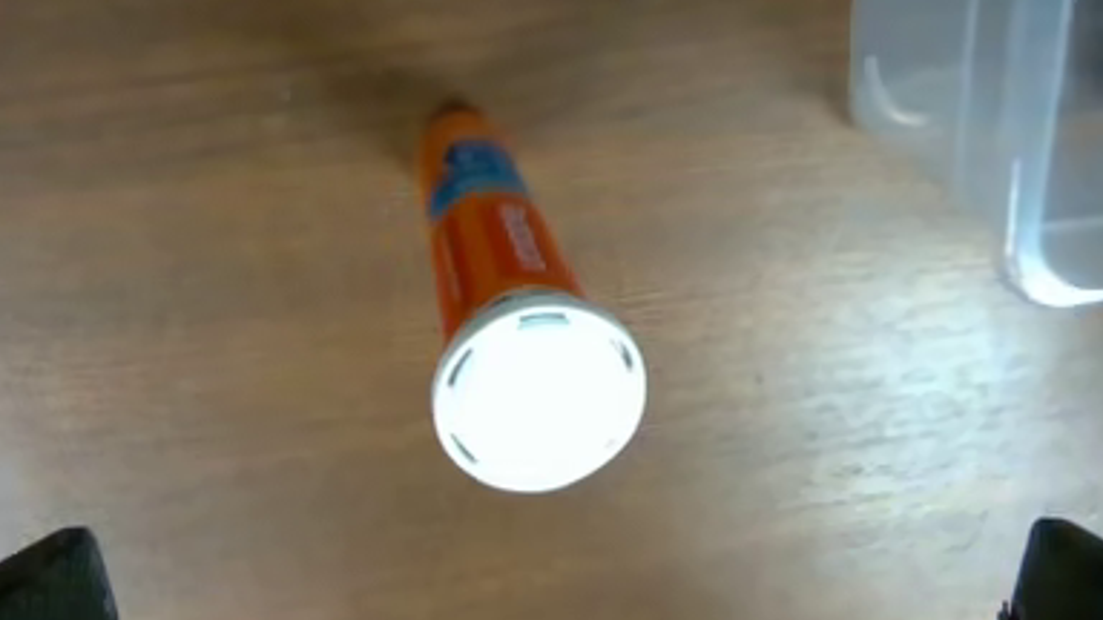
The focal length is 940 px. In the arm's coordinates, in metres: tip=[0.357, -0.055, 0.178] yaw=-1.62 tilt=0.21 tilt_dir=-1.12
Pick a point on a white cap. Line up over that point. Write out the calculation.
White cap: pixel (541, 377)
Where the gripper would land: (503, 351)
Error right in the picture: about 0.005 m
Error up in the picture: about -0.005 m
Picture right, in the arm's axes = (cos(yaw), sin(yaw)) = (cos(-1.62), sin(-1.62)) = (-0.049, -0.999)
Picture up, in the arm's axes = (-sin(yaw), cos(yaw)) = (0.999, -0.049)
Move = error right * picture right + error up * picture up = 0.005 * (-0.049, -0.999) + (-0.005) * (0.999, -0.049) = (-0.005, -0.005) m
New position = tip + move = (0.357, -0.055) + (-0.005, -0.005) = (0.352, -0.060) m
Distance to move = sqrt((-0.005)^2 + (-0.005)^2) = 0.007 m
Lined up already (within 0.02 m)? 0.007 < 0.02, so yes
